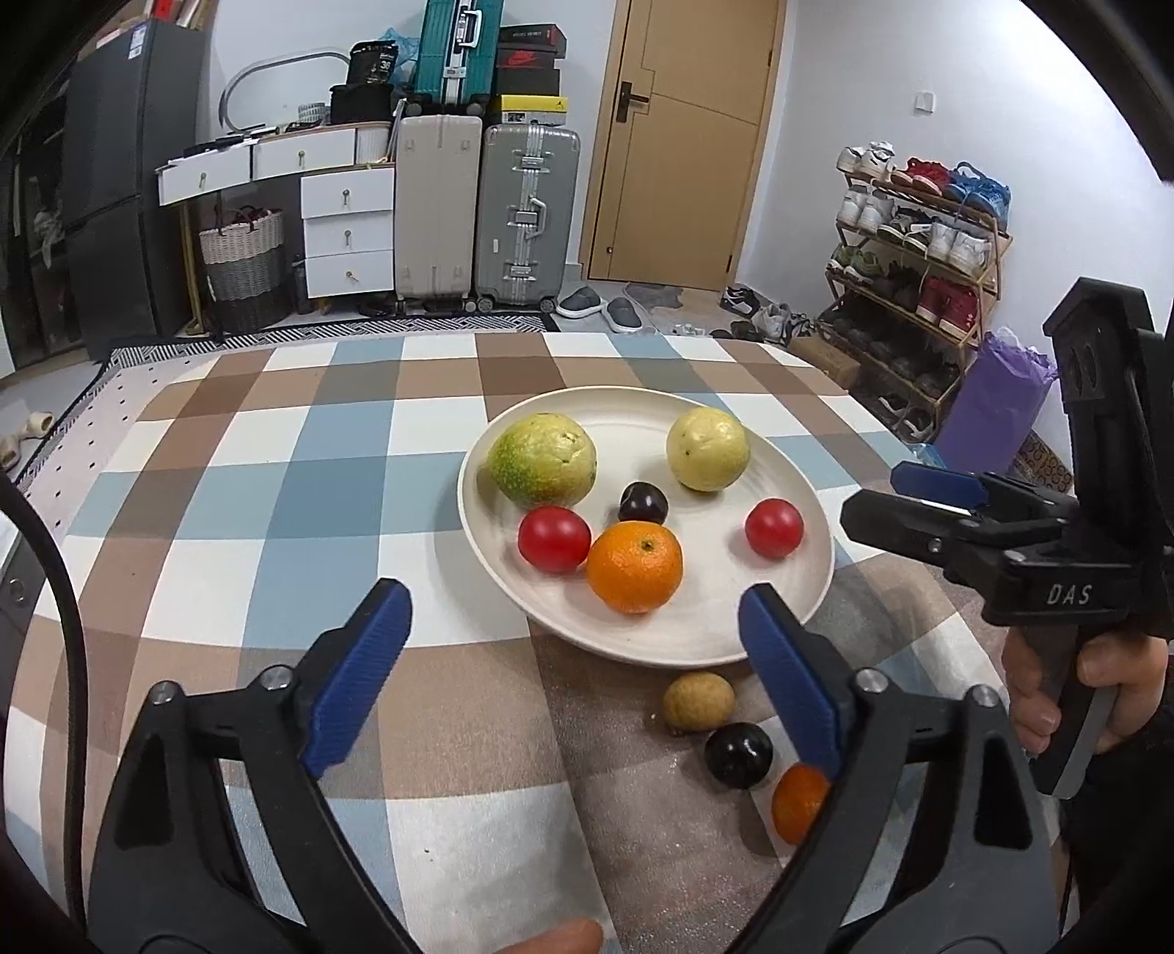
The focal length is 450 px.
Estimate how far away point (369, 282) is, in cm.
146.3
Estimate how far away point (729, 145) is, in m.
1.837
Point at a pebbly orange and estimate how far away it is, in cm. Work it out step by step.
Position in the image: (635, 566)
Edge pixels: (607, 605), (664, 526)
Span in the image = √((664 - 607)² + (605 - 526)²) = 97 px
Actual span ≈ 4.1 cm
Distance = focal length · actual span / span in the image = 450 · 4.1 / 97 = 19.0 cm
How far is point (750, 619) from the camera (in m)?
0.097
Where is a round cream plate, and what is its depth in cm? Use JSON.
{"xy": [800, 580], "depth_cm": 20.3}
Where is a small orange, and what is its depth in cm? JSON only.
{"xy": [798, 800], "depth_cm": 10.5}
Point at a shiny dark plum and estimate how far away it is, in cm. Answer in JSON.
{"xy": [738, 754], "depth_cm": 12.5}
